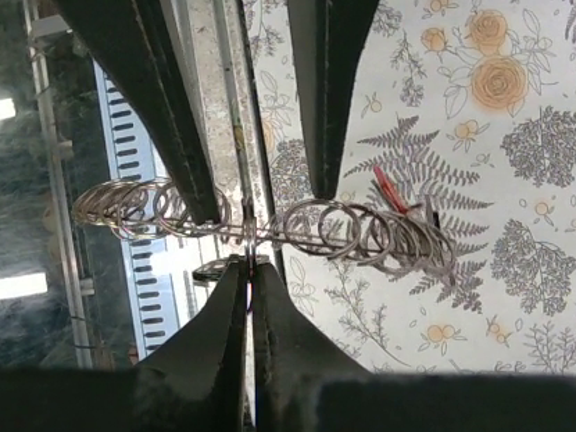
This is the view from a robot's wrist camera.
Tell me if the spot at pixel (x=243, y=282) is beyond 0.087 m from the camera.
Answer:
Yes
